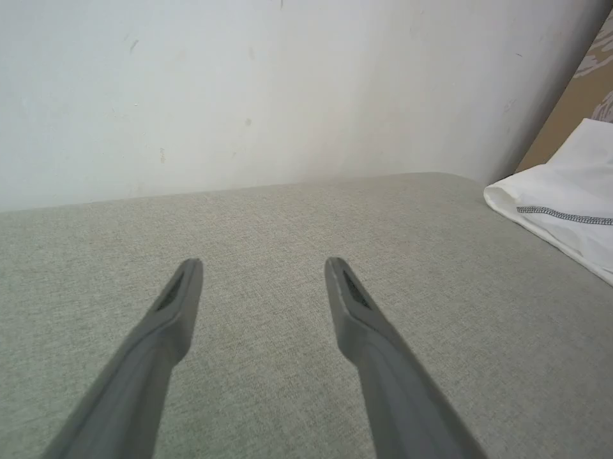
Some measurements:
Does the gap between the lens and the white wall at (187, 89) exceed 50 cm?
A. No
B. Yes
A
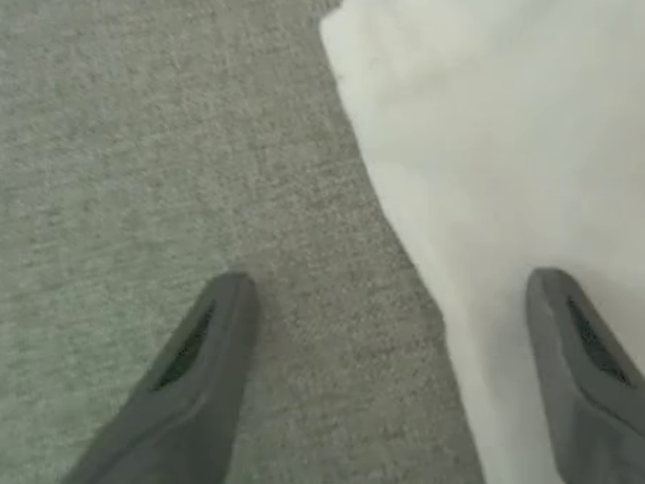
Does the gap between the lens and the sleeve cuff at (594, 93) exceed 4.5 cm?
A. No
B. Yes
B
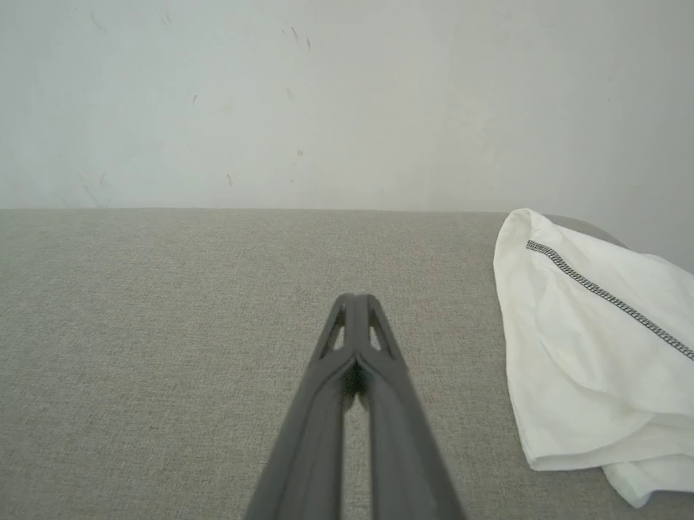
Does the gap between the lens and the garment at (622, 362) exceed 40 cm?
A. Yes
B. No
B
